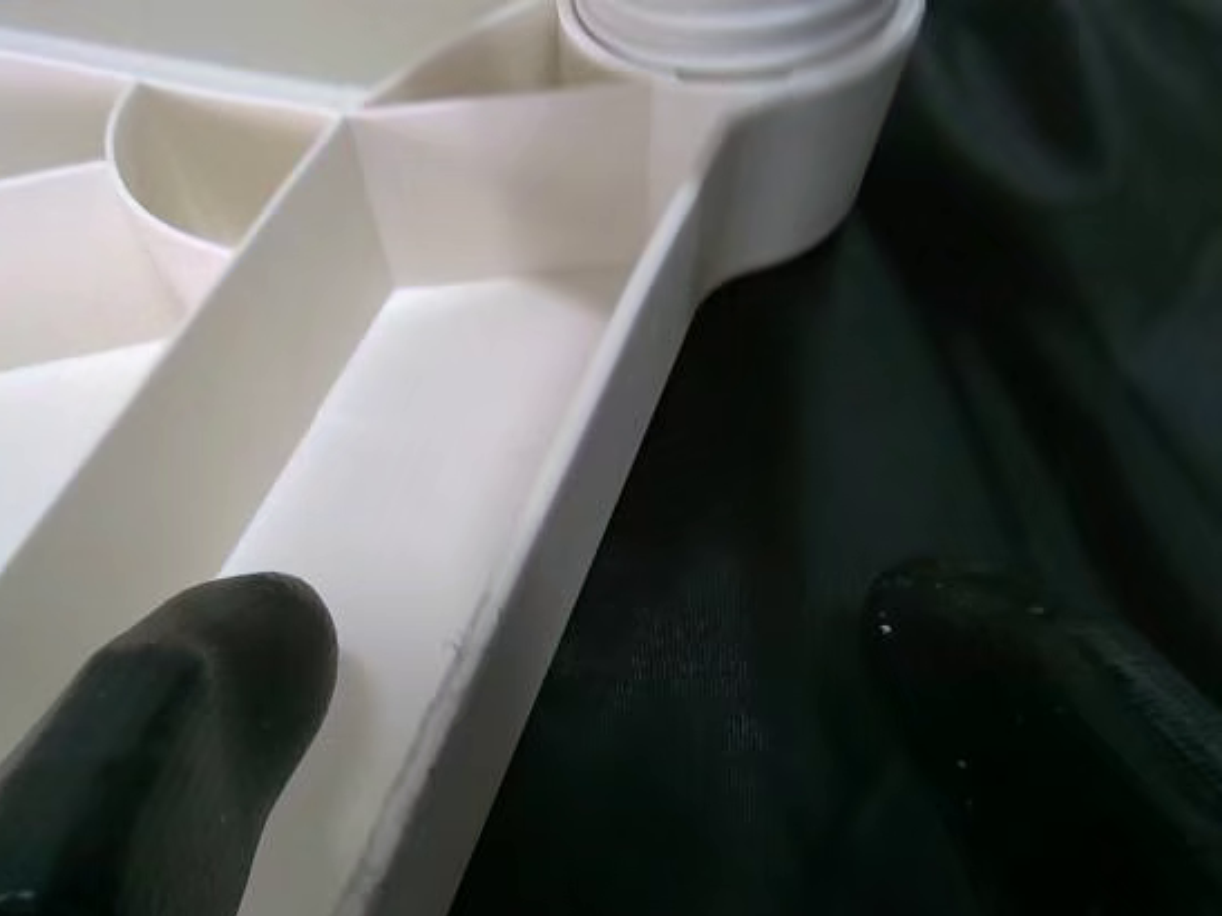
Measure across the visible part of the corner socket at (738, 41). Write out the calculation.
Actual size ≈ 4.6 cm
Endpoints: (577, 41), (867, 41)
Size in the image = 867 - 577 = 290 px
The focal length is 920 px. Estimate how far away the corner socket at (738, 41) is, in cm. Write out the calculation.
Distance from the camera = focal length * actual size / size in the image = 920 * 4.6 / 290 = 14.6 cm
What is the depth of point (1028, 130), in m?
0.190
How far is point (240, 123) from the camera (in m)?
0.170
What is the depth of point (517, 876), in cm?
11.0
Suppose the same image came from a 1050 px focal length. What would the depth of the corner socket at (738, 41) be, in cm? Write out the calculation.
Distance from the camera = focal length * actual size / size in the image = 1050 * 4.6 / 290 = 16.7 cm
